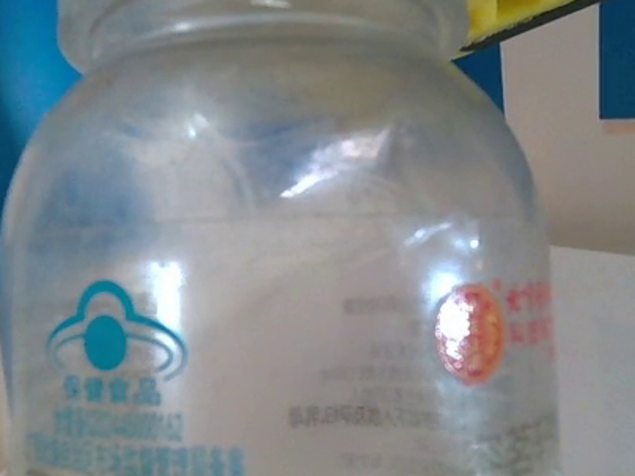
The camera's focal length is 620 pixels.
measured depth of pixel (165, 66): 2.4 inches
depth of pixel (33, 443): 2.1 inches
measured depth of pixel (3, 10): 19.2 inches
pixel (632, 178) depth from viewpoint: 26.7 inches
